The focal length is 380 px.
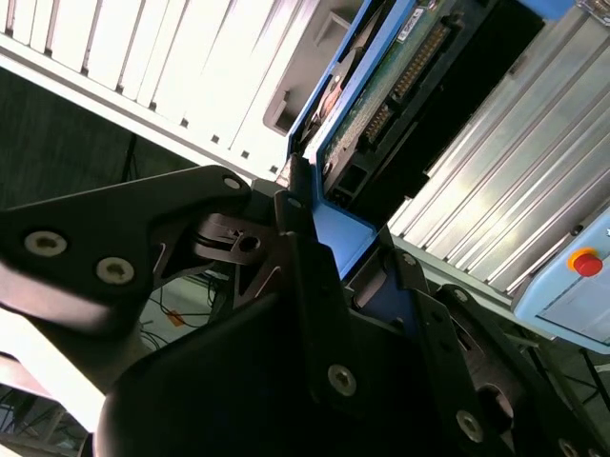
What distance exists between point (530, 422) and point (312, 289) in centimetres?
6.2

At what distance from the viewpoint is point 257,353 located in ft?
0.229

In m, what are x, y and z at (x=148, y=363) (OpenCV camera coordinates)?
(-0.025, 0.022, 0.060)

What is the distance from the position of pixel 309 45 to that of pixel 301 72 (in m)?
0.029

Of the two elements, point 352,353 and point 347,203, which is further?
point 347,203

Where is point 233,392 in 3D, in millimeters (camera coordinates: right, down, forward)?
(-12, 27, 61)

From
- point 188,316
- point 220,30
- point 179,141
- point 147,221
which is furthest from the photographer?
point 188,316

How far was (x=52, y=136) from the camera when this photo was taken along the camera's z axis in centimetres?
129.6

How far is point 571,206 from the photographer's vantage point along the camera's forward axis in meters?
0.489

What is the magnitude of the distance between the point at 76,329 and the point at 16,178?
168.8cm

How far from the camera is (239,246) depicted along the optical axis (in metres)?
0.110

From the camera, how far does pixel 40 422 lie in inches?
76.08

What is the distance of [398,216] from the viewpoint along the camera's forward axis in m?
0.505

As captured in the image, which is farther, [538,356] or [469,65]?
[538,356]

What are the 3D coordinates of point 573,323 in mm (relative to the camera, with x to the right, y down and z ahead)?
(402, 145, 556)

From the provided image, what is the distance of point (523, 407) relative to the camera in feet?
0.304

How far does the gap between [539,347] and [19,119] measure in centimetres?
215.6

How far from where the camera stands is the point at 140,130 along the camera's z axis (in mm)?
449

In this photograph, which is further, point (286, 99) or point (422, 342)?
point (286, 99)

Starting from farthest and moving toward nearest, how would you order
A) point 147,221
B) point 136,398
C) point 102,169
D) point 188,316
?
point 188,316 → point 102,169 → point 147,221 → point 136,398

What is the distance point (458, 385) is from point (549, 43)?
0.446 m

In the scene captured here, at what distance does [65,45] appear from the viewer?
40.3 cm
